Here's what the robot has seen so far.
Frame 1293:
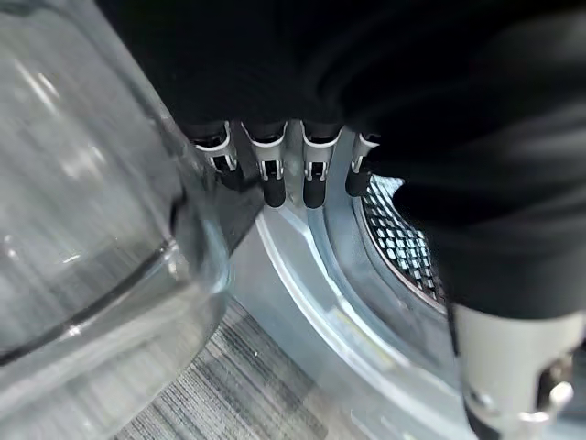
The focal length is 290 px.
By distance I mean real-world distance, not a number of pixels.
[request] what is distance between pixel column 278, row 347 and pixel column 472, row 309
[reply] 41.7 centimetres
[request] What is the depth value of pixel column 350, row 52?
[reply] 5.4 centimetres
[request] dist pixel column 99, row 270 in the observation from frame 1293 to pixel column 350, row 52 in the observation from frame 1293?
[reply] 23.9 centimetres
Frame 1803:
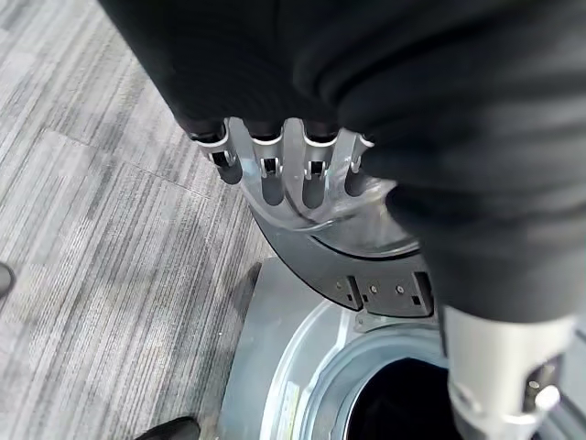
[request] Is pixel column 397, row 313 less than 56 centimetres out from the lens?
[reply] yes
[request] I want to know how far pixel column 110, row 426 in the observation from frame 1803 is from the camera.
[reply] 46.6 centimetres
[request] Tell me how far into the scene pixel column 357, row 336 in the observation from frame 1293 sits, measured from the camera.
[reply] 31.2 centimetres
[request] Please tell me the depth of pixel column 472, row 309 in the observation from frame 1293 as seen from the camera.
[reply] 6.7 centimetres
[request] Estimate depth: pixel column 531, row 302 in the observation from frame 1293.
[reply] 5.9 centimetres
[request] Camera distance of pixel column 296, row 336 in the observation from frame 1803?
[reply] 44.8 centimetres
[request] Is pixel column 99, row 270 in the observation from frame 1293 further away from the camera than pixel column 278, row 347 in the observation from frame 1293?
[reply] no
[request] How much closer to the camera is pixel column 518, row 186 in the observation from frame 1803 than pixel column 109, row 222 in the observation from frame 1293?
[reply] 16.5 centimetres
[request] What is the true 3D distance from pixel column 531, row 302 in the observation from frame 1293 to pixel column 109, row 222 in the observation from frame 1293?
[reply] 25.0 centimetres
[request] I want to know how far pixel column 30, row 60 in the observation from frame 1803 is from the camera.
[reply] 46.0 centimetres
